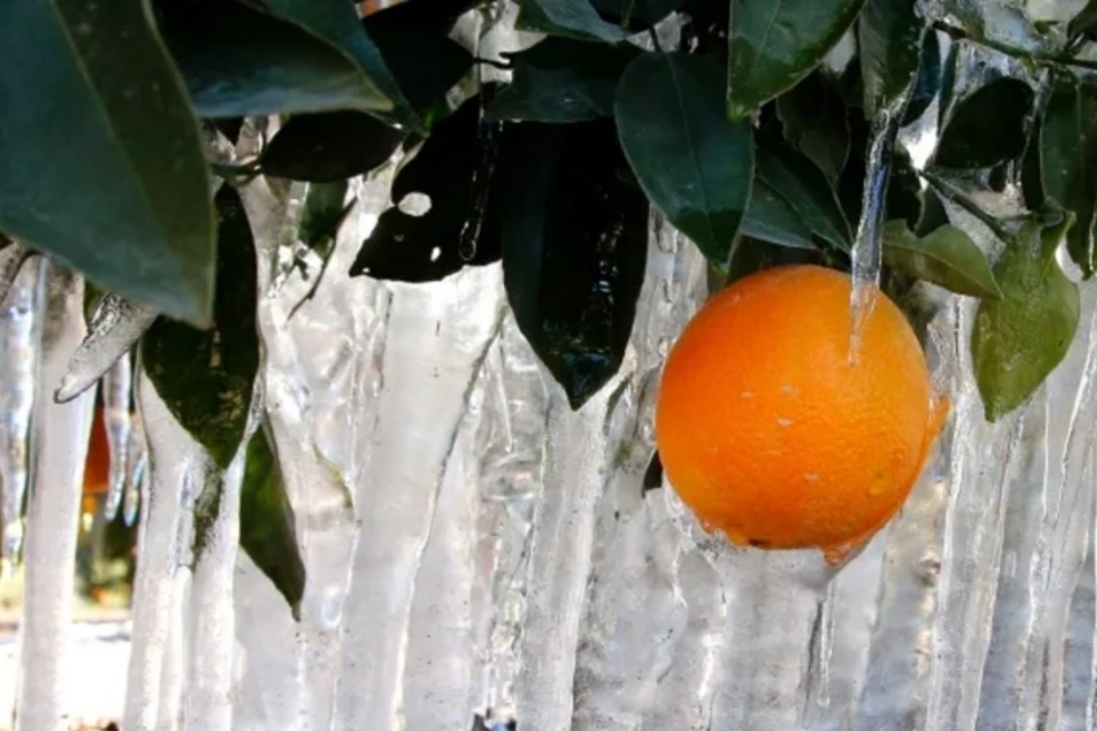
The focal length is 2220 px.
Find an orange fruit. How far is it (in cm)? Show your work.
Location: (796, 412)
Edges: (759, 273), (834, 561)
Size in pixels = √((834 - 759)² + (561 - 273)²) = 298 px
Physical size ≈ 7.1 cm
Distance = focal length × physical size / size in pixels = 2220 × 7.1 / 298 = 52.9 cm
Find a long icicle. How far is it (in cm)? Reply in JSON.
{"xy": [47, 619], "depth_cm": 65.6}
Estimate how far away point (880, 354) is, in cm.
53.0
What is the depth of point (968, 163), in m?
0.574
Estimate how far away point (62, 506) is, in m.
0.652
